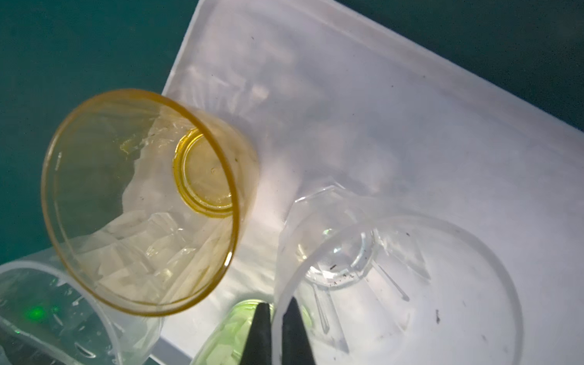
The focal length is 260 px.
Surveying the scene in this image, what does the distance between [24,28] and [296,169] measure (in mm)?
234

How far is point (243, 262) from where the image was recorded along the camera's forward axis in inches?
7.64

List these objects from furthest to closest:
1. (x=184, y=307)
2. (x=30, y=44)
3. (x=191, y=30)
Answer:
(x=30, y=44)
(x=191, y=30)
(x=184, y=307)

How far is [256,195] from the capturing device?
0.18m

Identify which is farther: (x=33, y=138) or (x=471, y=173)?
(x=33, y=138)

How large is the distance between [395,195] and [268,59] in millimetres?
116

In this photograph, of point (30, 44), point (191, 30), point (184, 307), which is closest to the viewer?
point (184, 307)

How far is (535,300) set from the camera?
182mm

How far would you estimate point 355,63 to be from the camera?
0.16 meters

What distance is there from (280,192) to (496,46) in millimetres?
150

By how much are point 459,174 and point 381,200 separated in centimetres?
4.8

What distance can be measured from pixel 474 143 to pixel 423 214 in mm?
49

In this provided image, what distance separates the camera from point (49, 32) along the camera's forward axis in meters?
0.17

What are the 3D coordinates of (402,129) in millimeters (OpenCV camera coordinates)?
(68, -31, 168)

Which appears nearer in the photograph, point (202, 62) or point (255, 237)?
point (202, 62)

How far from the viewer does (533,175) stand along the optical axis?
6.59 inches

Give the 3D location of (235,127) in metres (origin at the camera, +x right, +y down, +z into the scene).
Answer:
(-0.040, -0.036, 0.174)

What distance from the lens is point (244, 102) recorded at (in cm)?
17.1

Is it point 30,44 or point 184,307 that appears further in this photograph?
point 30,44

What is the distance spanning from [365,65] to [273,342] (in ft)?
0.48

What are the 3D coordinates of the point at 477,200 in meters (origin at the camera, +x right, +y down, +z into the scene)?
(0.113, 0.009, 0.173)

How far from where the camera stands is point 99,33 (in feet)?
0.57

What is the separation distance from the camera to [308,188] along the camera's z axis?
0.588 ft
